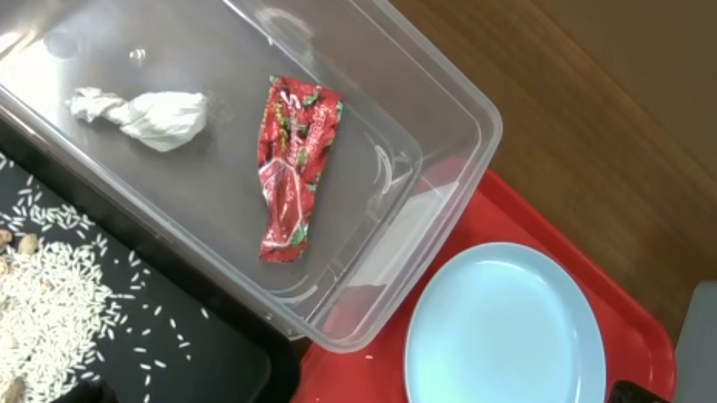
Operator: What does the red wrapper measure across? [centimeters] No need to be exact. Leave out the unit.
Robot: 4
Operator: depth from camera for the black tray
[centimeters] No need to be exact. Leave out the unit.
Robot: 32
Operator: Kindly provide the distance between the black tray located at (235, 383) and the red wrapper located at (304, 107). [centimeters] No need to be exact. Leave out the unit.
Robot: 20
